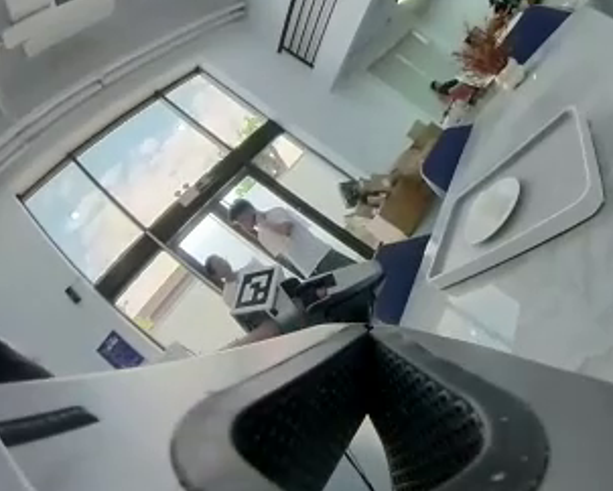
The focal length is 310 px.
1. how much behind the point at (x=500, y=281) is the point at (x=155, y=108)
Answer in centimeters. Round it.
389 cm
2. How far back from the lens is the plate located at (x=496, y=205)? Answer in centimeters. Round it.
50 cm
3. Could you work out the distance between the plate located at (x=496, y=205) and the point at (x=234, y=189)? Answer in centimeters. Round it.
404 cm
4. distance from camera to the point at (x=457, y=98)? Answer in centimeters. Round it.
501 cm
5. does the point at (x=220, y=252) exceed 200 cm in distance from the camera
yes
